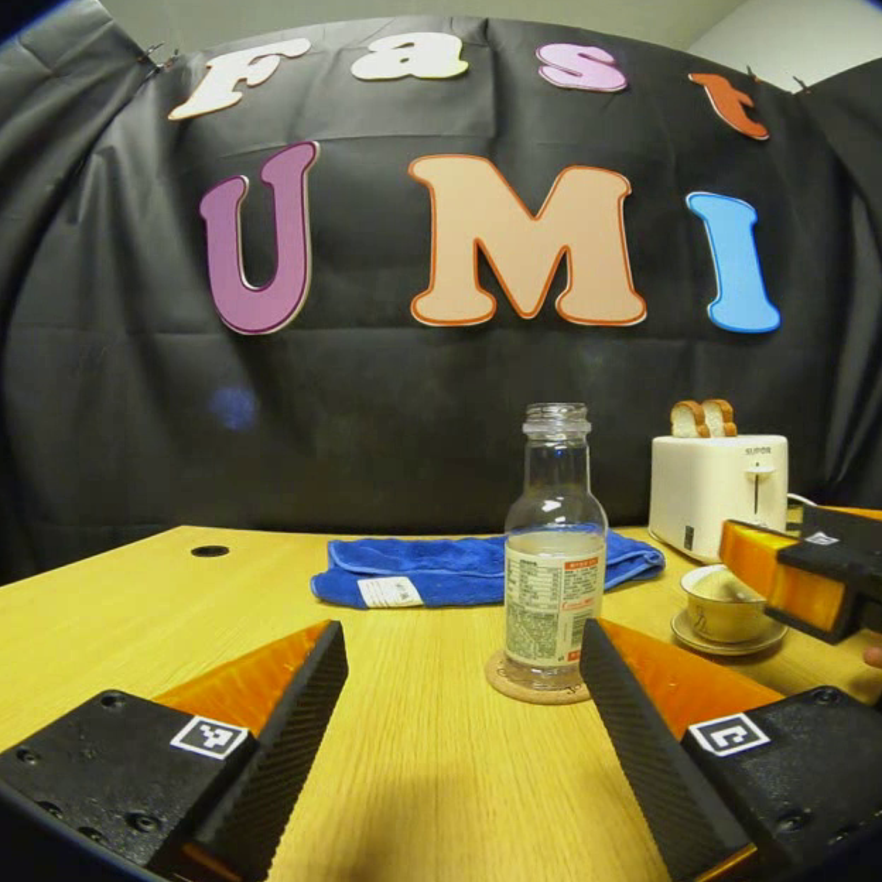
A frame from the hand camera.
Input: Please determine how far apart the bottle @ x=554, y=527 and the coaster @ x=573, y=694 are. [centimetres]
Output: 12.5 cm
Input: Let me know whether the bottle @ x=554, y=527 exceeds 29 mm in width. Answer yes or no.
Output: yes
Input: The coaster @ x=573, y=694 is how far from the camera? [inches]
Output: 8.8 in
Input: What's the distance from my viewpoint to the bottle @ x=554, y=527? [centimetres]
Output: 22.8 cm
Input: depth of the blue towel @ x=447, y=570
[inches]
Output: 16.4 in
